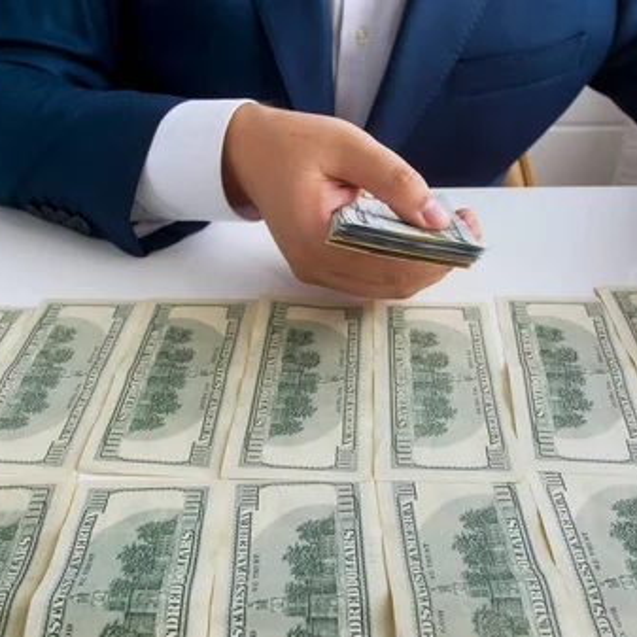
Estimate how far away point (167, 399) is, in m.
0.553
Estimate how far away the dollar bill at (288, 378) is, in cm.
55.3
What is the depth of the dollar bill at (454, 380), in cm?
55.3
